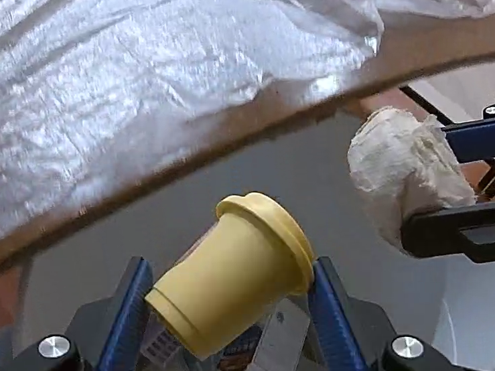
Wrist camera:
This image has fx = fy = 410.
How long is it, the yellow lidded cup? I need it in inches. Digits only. 1.7
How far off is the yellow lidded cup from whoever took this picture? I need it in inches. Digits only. 4.0
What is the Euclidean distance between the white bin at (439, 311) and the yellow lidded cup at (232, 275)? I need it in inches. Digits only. 9.3
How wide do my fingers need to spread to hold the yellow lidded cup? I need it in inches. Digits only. 1.1
